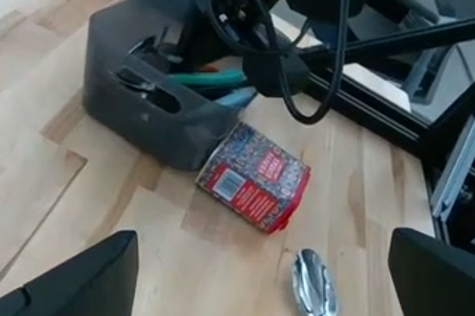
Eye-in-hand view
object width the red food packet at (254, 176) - 8.1 centimetres
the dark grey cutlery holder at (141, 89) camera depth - 34.4 centimetres
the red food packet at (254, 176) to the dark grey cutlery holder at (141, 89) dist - 11.1 centimetres
